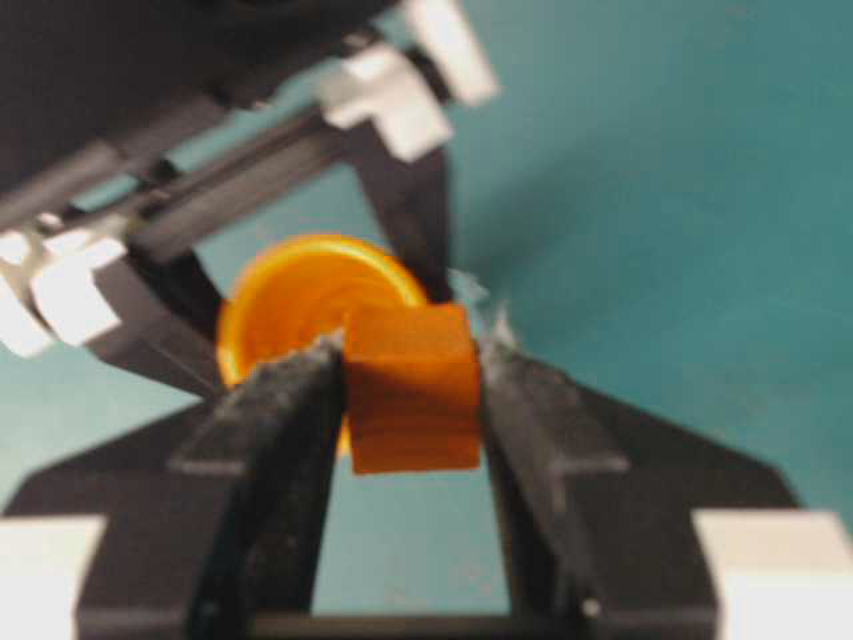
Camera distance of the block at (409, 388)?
About 14.1 cm from the camera.
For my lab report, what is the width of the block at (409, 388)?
Looks like 2.1 cm.
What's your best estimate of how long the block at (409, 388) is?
About 3.0 cm.
